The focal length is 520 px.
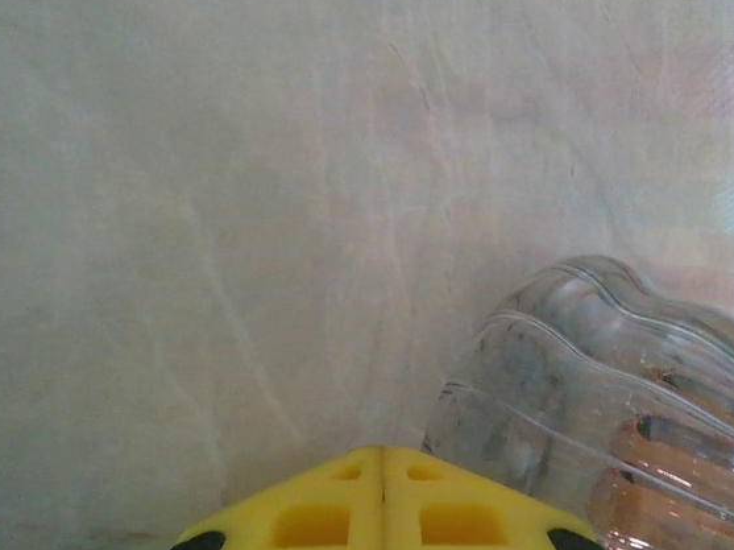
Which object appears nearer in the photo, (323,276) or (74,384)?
(74,384)

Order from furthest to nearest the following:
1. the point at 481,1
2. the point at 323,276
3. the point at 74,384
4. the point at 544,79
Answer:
the point at 544,79 → the point at 481,1 → the point at 323,276 → the point at 74,384

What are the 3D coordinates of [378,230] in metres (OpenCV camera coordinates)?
(0.002, -0.008, 0.097)

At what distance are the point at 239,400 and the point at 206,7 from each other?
56 millimetres

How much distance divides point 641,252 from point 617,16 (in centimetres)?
8.9

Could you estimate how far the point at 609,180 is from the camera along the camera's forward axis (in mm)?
171

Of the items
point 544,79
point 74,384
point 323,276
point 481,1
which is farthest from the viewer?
point 544,79

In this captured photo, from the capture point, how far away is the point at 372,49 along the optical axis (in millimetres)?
90

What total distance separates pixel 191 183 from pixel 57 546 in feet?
0.161

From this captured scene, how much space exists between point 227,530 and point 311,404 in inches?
1.20

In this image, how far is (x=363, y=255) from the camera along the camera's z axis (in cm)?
9.5

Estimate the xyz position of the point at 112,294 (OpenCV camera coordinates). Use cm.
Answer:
(-3.2, 0.2, 6.6)

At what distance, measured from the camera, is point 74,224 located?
6.2 centimetres

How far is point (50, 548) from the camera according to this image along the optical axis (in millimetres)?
64

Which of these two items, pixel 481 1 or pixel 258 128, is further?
pixel 481 1

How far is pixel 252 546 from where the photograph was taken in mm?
60

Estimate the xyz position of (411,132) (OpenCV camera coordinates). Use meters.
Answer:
(0.009, -0.027, 0.100)

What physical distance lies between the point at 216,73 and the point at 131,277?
0.030m

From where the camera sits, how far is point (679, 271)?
24.4 cm

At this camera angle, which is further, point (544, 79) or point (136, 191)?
point (544, 79)

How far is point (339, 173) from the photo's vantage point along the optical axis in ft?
0.291

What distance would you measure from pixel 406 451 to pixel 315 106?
58mm

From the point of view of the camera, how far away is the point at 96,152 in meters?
0.062
